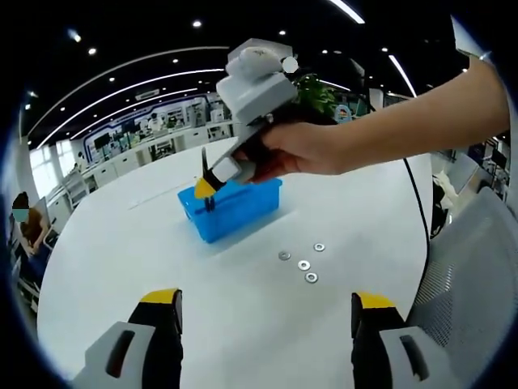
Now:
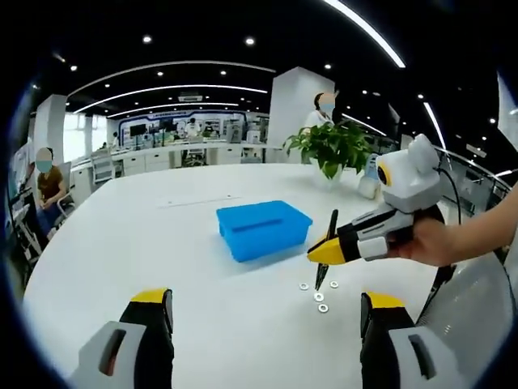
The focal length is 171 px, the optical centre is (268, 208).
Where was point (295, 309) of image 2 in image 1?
[279, 284]
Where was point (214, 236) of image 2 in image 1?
[182, 222]
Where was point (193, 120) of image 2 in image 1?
[154, 115]
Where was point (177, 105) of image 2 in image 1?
[136, 105]
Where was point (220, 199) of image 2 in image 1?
[186, 183]
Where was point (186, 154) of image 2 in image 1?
[155, 150]
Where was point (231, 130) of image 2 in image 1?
[194, 114]
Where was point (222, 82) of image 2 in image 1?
[176, 70]
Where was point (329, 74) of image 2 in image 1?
[285, 40]
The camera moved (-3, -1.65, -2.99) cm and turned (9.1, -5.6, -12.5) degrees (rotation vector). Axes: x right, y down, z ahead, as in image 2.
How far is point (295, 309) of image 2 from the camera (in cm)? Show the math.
Same point in image 1: (279, 284)
Lens distortion: too large to triangulate
Estimated depth ≈ 20.7 cm
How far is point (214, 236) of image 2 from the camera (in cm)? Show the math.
Same point in image 1: (182, 222)
Lens distortion: too large to triangulate
Estimated depth ≈ 35.0 cm
